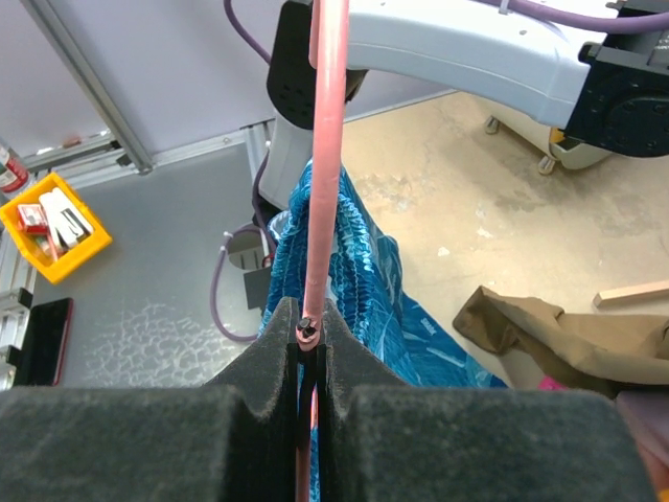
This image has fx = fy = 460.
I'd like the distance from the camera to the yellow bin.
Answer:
0.741 metres
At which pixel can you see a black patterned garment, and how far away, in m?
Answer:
Not visible
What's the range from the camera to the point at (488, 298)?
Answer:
0.587 metres
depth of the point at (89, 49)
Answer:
0.721 metres
